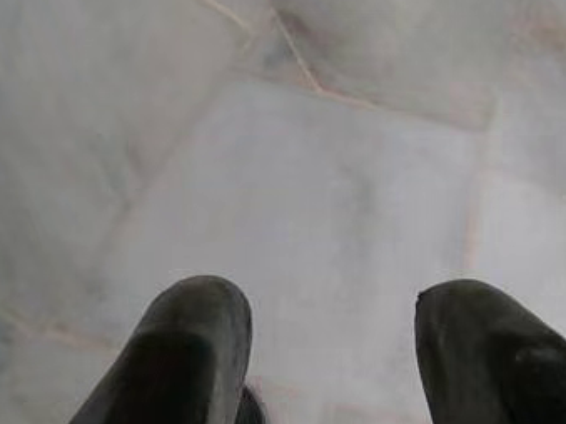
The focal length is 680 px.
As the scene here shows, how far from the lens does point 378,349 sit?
628mm

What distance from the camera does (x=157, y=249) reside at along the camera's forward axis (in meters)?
0.639

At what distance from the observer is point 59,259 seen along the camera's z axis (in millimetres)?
635

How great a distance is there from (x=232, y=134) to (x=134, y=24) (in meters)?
0.146

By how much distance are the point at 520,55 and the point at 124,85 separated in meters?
0.390

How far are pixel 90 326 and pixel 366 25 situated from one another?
39.4 centimetres

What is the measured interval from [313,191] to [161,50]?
20.2 centimetres

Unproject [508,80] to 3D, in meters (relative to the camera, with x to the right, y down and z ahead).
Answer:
(0.221, -0.129, 0.670)

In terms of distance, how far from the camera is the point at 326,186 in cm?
65.0

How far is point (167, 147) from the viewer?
2.145 feet

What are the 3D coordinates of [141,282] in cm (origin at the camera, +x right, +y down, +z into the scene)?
(-13.6, 6.7, 63.4)

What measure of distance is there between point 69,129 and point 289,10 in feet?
0.800

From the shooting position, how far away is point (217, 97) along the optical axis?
661mm

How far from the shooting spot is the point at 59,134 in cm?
65.4

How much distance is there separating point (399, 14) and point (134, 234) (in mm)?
338

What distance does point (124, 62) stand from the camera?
0.666m

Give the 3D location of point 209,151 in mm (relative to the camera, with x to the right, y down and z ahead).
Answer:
(-72, -58, 654)

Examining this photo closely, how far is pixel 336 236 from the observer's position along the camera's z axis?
643 millimetres
